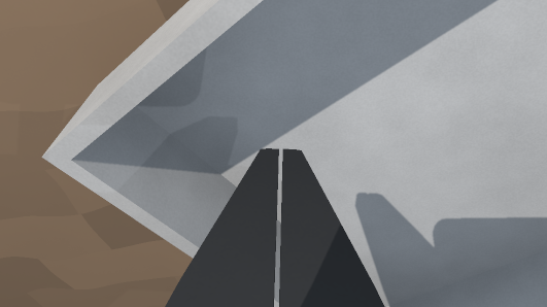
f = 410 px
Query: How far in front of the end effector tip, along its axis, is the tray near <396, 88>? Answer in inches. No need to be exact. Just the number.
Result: 2
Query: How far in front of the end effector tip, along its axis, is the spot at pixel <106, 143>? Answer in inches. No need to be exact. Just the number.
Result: 1
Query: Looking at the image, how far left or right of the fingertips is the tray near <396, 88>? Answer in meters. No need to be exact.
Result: right by 0.04
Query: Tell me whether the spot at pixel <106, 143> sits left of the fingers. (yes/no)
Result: Yes
